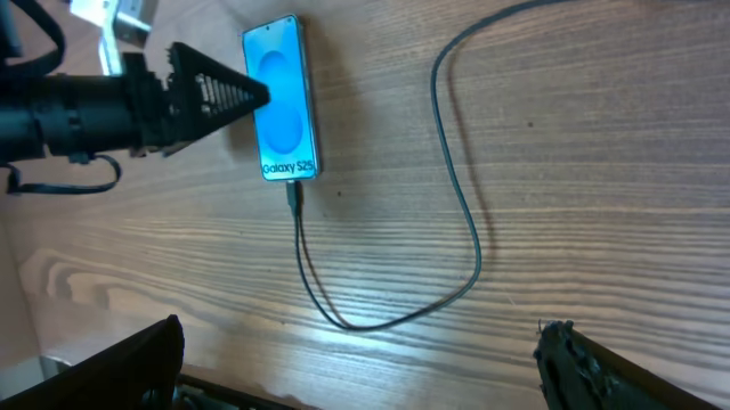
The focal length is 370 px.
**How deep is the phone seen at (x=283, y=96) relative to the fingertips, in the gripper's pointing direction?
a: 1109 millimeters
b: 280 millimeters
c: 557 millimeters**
b

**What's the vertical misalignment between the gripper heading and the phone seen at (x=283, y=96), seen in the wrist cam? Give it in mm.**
20 millimeters up

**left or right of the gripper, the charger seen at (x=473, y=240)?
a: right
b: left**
a

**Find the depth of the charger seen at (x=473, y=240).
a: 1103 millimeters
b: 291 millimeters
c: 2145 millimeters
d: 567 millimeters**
b

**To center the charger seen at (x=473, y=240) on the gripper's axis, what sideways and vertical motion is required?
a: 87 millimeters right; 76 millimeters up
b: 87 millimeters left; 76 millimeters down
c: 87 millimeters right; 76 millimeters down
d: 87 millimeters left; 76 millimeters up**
c

